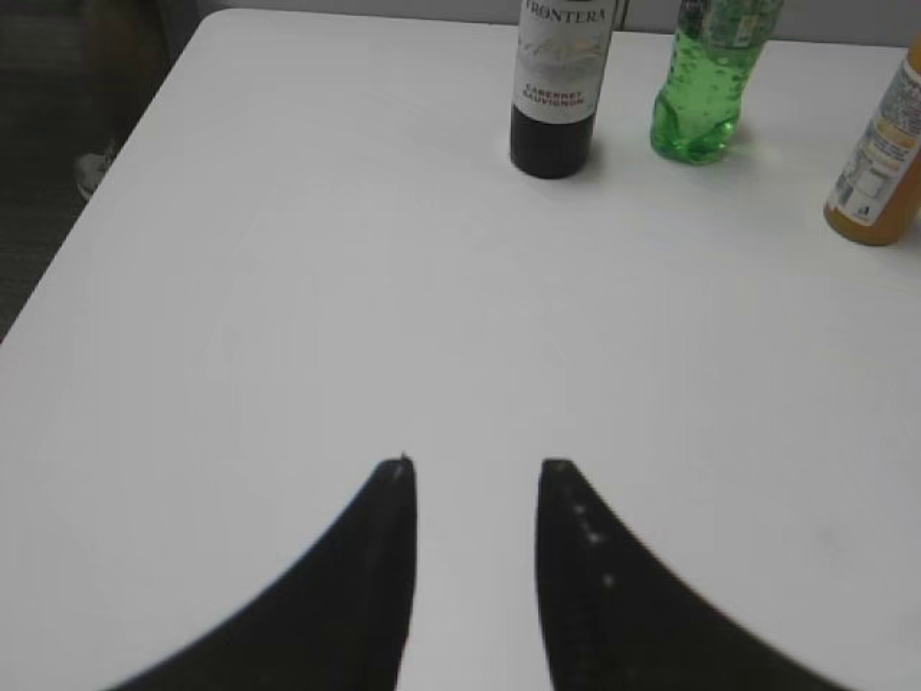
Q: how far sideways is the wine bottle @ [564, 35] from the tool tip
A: 5.8 cm right
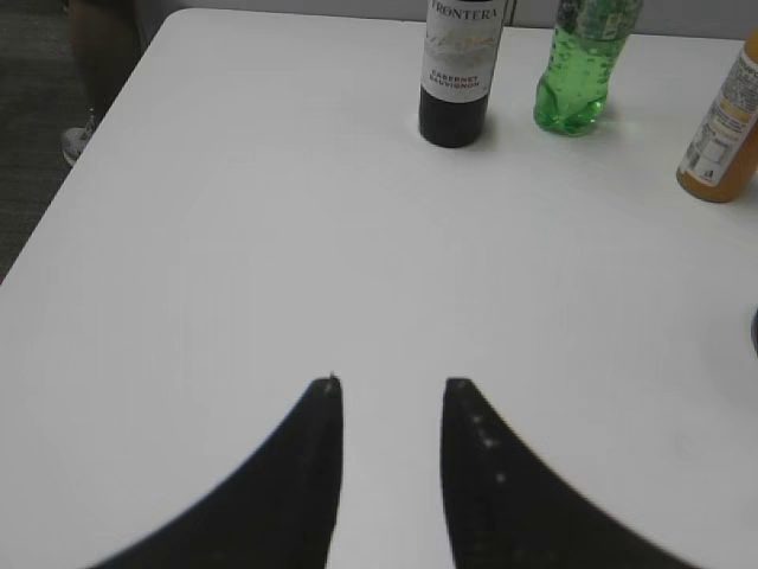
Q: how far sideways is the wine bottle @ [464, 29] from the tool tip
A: 5.8 cm right
